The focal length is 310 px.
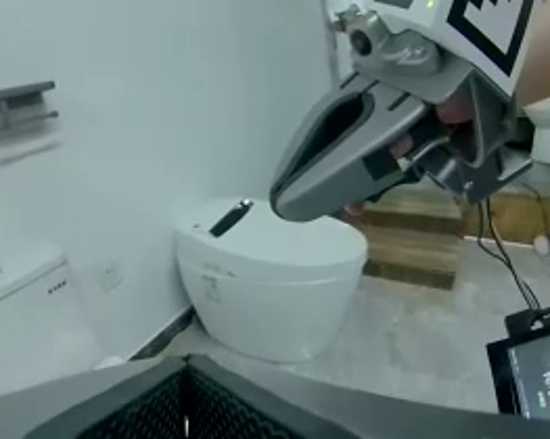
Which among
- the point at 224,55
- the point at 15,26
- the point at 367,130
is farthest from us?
the point at 224,55

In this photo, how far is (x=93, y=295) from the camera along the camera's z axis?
0.917 metres

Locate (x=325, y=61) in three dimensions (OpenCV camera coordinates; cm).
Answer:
(48.4, -135.6, 263.2)

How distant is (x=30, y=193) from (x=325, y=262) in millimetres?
884

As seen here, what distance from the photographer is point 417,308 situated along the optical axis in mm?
1414

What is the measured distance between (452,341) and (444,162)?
1314 mm

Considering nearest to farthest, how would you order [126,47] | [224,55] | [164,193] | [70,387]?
[70,387] → [126,47] → [164,193] → [224,55]

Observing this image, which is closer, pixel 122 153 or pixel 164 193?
pixel 122 153

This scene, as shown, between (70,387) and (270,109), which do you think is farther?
(270,109)

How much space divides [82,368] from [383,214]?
1.682 metres

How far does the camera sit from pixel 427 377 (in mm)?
1090

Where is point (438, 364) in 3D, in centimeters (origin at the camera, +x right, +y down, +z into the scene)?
(62.4, 53.4, 113.4)

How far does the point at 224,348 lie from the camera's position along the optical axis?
126.1cm

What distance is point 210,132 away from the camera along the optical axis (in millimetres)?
1354

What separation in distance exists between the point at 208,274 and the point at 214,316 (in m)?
0.219

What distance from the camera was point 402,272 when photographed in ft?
5.165

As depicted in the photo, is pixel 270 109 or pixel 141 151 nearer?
pixel 141 151

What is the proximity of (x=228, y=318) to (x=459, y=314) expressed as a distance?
994 millimetres

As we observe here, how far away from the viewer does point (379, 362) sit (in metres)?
1.175

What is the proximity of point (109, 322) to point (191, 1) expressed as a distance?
4.426ft

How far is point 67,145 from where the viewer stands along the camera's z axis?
76.9cm

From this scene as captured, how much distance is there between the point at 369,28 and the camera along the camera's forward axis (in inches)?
6.85

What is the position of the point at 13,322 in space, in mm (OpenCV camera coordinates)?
(-504, 222, 476)
